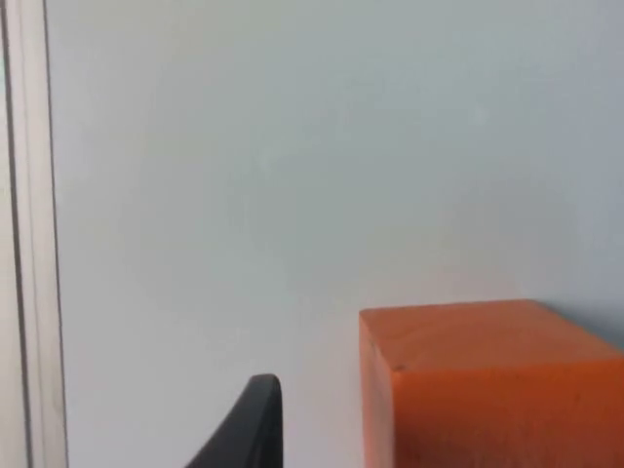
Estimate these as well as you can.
The z-distance from the camera to pixel (147,296) is 7.1 inches.
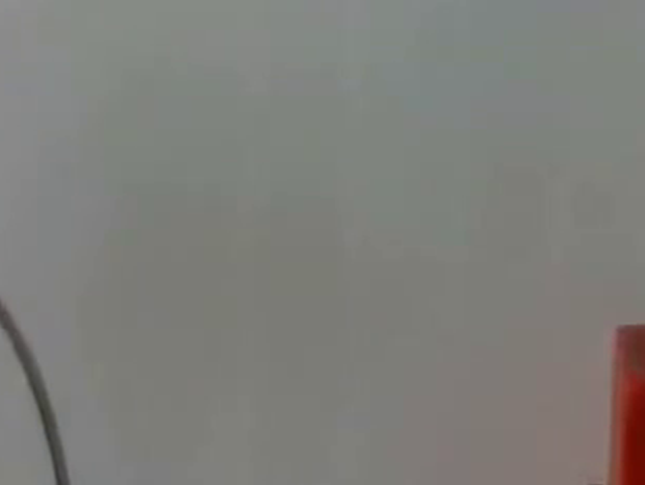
The z-distance from the camera to pixel (19,130) is 7.6 inches.
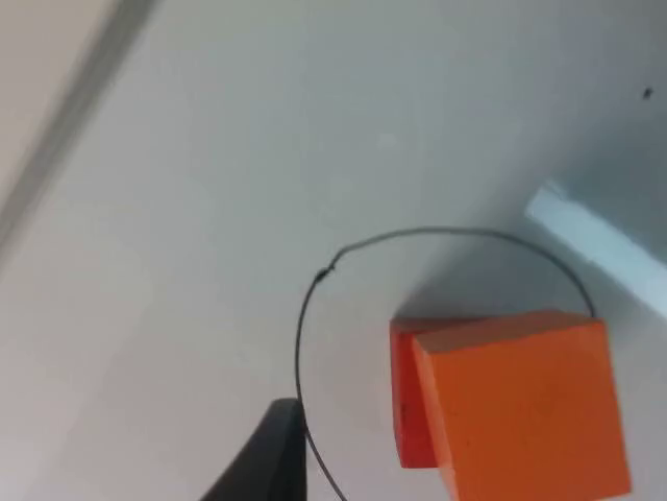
The z-distance from the camera to pixel (1,271) is 11.8 inches.
